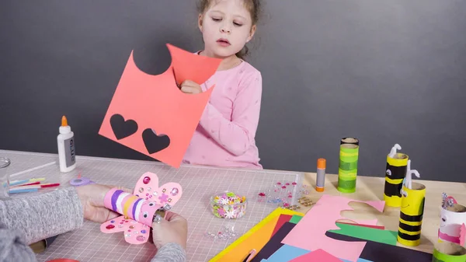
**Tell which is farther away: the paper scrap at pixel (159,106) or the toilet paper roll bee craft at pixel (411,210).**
The paper scrap is further away.

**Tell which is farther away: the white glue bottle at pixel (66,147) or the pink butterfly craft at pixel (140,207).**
The white glue bottle is further away.

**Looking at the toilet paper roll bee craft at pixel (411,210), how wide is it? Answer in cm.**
Roughly 4 cm.

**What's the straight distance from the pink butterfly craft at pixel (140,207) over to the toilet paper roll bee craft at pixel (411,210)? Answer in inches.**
Roughly 19 in.

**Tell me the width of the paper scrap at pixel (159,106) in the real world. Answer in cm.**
Maybe 20 cm.

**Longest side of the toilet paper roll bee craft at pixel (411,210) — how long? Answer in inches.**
Estimated 6 in.

